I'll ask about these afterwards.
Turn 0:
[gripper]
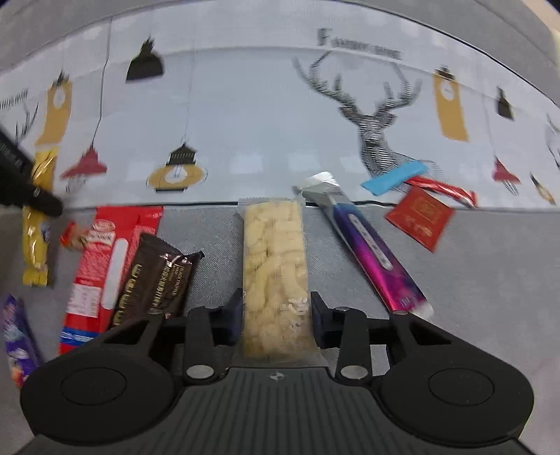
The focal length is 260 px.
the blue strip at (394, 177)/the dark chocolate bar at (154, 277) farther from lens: blue strip
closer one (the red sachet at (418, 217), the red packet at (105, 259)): red packet
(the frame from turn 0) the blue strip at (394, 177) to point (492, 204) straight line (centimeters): 16
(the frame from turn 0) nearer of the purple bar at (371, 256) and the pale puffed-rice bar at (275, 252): pale puffed-rice bar
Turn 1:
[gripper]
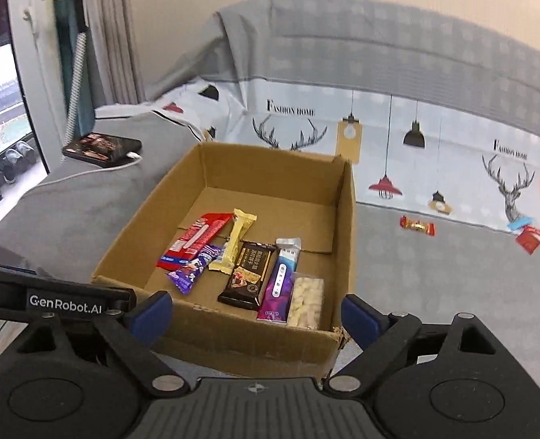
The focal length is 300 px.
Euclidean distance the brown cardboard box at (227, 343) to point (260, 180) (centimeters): 34
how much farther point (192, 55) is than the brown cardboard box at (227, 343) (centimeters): 41
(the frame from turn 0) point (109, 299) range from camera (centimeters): 15
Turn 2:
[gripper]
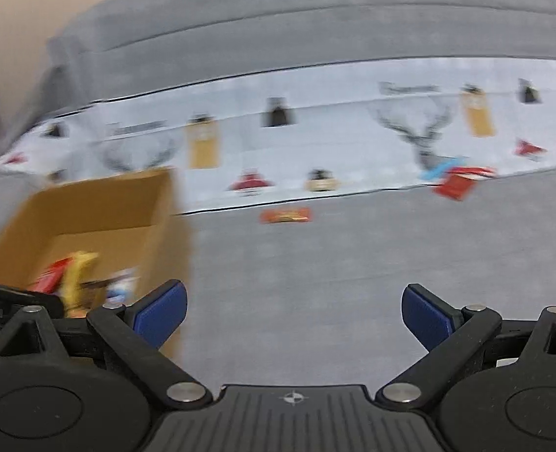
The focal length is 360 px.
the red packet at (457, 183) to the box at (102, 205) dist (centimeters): 64
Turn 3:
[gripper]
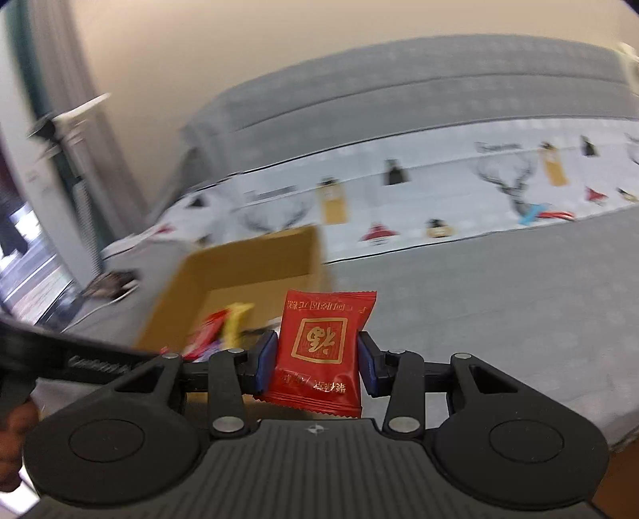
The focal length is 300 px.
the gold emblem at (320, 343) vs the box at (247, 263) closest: gold emblem
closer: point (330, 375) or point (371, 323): point (330, 375)
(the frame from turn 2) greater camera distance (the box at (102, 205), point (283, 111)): point (283, 111)
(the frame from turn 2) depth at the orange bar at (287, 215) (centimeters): 63
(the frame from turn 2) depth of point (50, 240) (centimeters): 58
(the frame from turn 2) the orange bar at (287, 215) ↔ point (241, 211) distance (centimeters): 9
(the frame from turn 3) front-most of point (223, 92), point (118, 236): point (223, 92)
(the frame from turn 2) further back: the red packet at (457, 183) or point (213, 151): point (213, 151)
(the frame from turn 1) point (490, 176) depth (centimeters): 61
